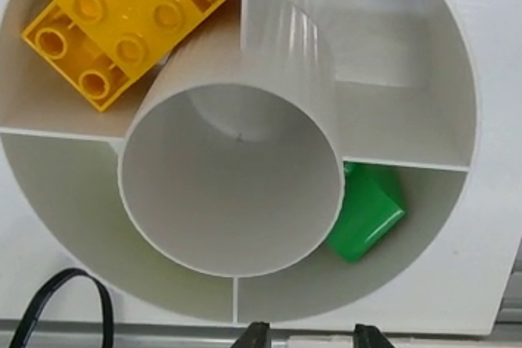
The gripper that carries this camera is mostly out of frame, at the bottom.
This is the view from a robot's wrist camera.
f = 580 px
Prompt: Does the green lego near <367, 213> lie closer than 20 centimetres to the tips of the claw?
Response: yep

